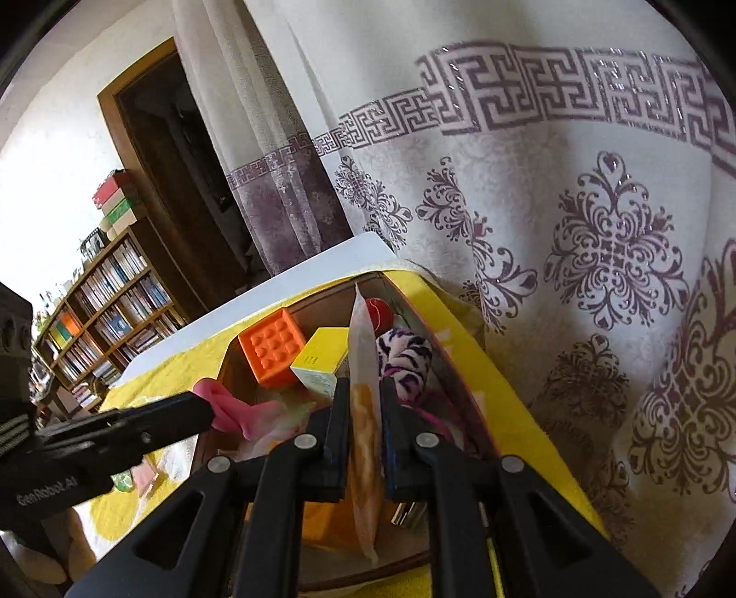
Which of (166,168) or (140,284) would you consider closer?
(140,284)

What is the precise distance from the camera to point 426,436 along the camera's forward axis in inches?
3.07

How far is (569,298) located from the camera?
185mm

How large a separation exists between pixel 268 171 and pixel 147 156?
1.41 m

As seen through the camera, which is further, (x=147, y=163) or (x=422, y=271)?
(x=147, y=163)

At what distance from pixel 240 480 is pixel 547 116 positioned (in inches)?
8.69

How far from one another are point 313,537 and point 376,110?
35.5 cm

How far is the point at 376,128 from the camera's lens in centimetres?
26.6

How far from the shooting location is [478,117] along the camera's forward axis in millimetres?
105

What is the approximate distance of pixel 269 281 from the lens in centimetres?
58.9

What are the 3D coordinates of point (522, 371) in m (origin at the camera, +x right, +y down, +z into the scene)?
(0.138, 0.050, 0.211)

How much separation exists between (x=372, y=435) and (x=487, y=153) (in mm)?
140

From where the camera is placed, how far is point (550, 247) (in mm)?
151

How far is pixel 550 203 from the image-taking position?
0.14 metres

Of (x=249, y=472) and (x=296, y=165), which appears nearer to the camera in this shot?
(x=249, y=472)

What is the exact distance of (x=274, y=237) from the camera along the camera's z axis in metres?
0.72

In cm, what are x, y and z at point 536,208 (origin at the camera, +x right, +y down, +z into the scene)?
(10.0, -6.1, 13.1)

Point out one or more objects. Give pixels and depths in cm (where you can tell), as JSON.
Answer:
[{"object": "bookshelf", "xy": [101, 299]}, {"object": "orange snack", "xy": [364, 414], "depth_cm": 9.5}, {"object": "box", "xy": [460, 382], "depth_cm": 13.7}]
